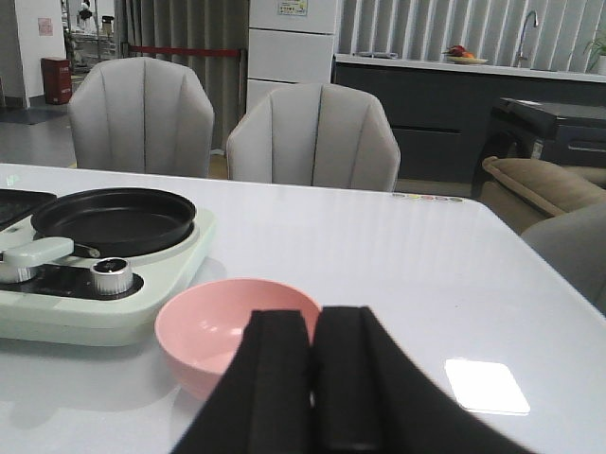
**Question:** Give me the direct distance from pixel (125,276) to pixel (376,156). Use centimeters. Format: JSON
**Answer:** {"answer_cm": 95.4}

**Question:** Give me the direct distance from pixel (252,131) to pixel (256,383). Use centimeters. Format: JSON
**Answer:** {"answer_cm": 124.7}

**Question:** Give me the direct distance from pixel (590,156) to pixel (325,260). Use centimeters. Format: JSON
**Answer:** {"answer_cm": 145.3}

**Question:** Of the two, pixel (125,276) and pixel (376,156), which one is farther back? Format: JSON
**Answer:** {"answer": "pixel (376,156)"}

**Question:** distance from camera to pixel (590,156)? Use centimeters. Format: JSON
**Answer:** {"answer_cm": 165.0}

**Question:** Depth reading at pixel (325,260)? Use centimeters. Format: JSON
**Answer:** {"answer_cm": 61.6}

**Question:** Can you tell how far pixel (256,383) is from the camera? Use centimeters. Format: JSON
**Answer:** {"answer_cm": 8.3}

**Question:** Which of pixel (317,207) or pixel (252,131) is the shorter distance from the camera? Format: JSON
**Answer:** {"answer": "pixel (317,207)"}

